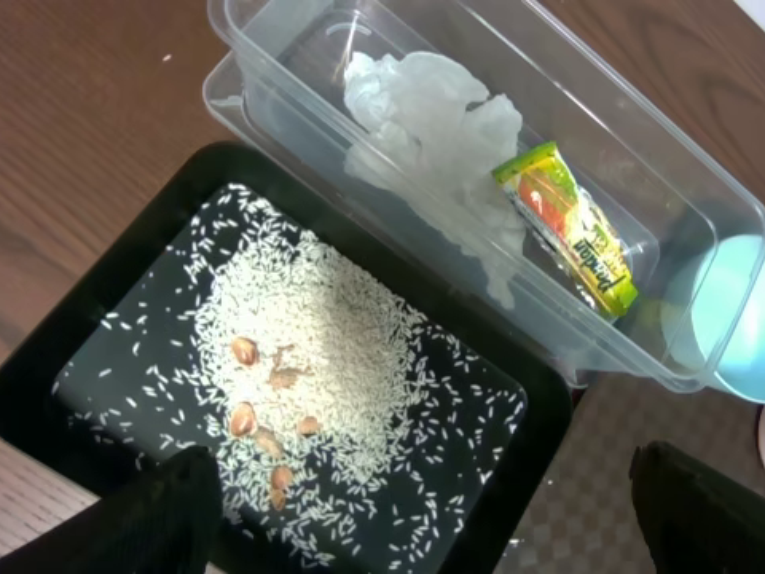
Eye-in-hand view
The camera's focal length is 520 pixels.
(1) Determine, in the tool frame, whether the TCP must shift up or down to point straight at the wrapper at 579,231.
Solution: down
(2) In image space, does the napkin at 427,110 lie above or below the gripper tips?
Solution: above
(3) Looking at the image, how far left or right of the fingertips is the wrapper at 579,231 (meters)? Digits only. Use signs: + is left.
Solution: -0.110
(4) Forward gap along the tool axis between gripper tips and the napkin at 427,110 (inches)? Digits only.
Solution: 11.1
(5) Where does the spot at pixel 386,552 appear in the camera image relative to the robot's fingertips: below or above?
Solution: below
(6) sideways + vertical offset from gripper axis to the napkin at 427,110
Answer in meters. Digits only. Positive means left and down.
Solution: -0.003, -0.028
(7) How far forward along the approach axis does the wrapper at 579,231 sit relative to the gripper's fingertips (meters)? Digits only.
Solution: 0.275
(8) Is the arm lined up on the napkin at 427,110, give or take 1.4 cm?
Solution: no
